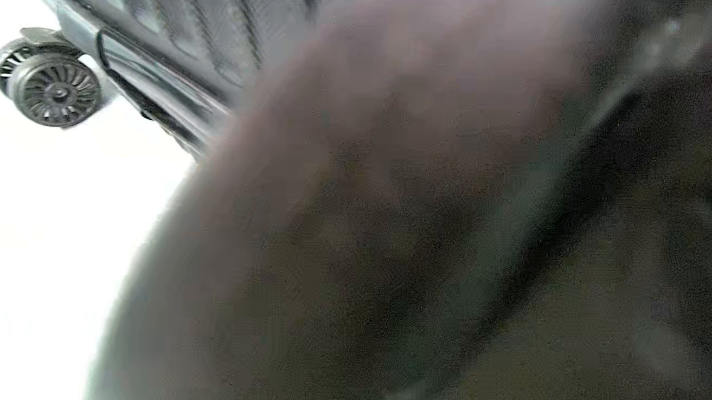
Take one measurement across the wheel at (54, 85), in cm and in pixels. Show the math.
Actual size ≈ 5.1 cm
Edge pixels: (54, 53), (54, 126)
Size in the image = 126 - 53 = 73 px
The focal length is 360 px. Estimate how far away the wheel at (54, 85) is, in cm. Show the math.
Depth = focal length * actual size / size in the image = 360 * 5.1 / 73 = 25.2 cm
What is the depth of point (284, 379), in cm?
7.0
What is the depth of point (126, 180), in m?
0.256
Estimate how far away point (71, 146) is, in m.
0.273
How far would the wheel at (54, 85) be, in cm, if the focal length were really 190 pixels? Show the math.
Depth = focal length * actual size / size in the image = 190 * 5.1 / 73 = 13.3 cm
